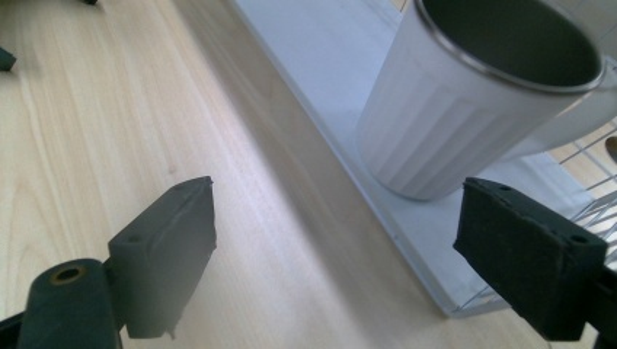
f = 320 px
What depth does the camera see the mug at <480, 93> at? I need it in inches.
Roughly 4.8 inches.

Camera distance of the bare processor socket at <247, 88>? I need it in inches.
I can't spot any bare processor socket.

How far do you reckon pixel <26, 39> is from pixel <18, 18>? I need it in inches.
Roughly 1.1 inches.

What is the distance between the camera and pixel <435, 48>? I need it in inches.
Roughly 4.9 inches.

